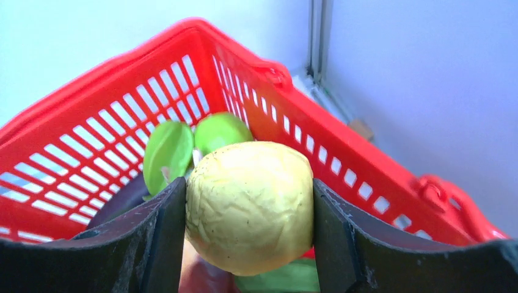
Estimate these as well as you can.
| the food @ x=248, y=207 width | 59 millimeters |
